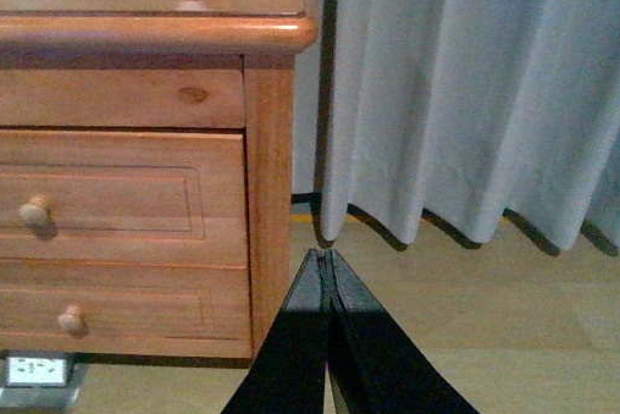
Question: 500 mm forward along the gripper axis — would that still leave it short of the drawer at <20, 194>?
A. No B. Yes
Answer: A

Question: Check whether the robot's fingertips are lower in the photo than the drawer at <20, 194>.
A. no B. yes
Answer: B

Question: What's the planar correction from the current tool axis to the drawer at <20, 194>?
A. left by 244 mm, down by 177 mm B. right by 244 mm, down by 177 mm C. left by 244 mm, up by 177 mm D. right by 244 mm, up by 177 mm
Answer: A

